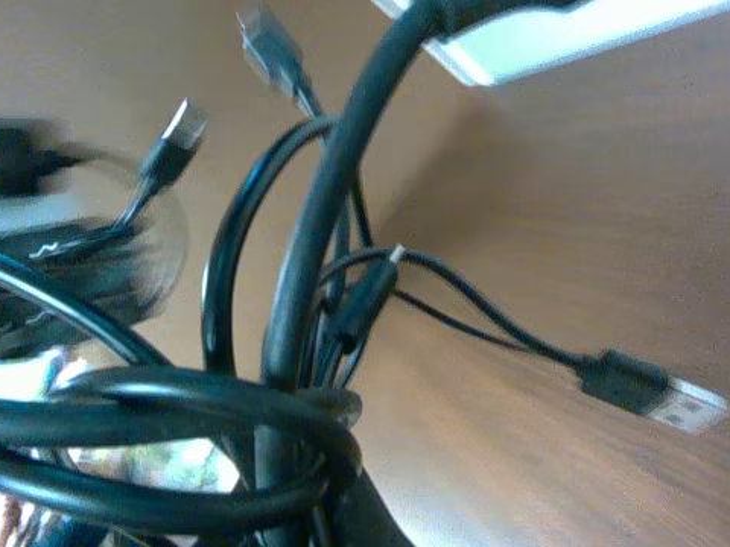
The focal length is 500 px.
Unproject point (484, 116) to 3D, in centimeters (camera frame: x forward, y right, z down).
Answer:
(74.7, 17.4, -23.2)

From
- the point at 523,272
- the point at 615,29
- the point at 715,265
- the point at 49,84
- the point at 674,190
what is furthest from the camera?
the point at 49,84

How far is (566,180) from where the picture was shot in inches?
19.66

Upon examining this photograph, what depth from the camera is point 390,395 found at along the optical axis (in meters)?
0.518

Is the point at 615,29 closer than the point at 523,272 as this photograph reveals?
No

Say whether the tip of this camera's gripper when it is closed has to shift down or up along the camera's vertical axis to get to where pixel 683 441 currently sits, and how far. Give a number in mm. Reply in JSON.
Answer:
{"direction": "down", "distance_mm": 56}

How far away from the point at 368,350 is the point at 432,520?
0.252m

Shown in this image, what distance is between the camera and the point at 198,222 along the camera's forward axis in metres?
0.803

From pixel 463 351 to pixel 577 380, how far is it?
127 millimetres

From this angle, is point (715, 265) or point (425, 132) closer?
point (715, 265)

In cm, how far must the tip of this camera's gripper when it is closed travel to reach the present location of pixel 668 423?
27.0

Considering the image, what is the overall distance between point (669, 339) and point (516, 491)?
137 mm

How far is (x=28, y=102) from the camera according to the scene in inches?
27.05

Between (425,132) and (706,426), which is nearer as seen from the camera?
(706,426)

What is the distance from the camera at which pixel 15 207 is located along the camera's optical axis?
252 millimetres

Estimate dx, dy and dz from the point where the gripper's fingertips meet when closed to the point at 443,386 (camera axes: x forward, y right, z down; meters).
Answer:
(0.367, 0.080, 0.069)

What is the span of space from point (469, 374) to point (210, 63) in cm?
63.2

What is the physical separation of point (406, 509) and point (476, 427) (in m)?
0.089

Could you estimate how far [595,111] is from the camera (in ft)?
1.732

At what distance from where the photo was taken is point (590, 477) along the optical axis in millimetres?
308

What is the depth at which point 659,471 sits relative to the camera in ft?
0.923

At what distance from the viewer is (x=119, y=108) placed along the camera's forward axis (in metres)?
0.732

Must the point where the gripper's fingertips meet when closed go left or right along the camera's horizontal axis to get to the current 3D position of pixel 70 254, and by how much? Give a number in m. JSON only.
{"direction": "left", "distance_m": 0.138}

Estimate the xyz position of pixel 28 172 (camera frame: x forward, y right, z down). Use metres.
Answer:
(0.264, -0.194, -0.058)

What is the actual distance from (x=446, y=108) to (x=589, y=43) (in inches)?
11.76

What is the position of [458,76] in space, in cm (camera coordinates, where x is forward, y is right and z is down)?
(90.4, 16.6, -35.4)

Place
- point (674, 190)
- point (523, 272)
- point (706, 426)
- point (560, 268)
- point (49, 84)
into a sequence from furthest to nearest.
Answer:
1. point (49, 84)
2. point (523, 272)
3. point (560, 268)
4. point (674, 190)
5. point (706, 426)
